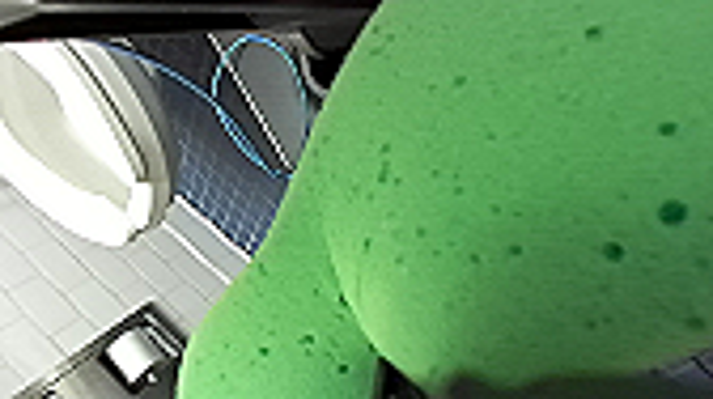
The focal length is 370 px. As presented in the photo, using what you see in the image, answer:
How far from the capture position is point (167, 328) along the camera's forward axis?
0.980 m

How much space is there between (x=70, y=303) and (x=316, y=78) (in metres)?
0.950

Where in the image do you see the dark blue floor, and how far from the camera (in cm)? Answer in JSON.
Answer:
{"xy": [227, 171], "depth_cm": 106.3}

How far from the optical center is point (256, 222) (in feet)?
3.604

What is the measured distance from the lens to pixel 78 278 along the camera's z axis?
3.286 feet

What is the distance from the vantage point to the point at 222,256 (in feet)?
3.667

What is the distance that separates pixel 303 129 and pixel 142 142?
0.260 metres

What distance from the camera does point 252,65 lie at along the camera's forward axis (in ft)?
1.611

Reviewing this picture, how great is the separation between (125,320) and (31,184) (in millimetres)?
397

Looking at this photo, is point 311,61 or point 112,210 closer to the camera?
point 311,61

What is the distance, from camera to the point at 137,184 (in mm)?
568

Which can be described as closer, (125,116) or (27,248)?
(125,116)

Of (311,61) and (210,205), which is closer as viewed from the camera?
(311,61)

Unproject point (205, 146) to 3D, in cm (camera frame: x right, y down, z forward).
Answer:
(-40.2, -16.2, 106.1)

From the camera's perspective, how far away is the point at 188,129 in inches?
42.00

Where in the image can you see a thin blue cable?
(214, 87)

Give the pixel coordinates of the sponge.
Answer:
[511,193]

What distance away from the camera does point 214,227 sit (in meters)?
1.192

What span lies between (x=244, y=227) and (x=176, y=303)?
0.926ft

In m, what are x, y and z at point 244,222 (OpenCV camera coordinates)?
(-0.312, 0.061, 1.129)

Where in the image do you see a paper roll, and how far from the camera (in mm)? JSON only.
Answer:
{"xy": [133, 358], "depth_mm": 888}
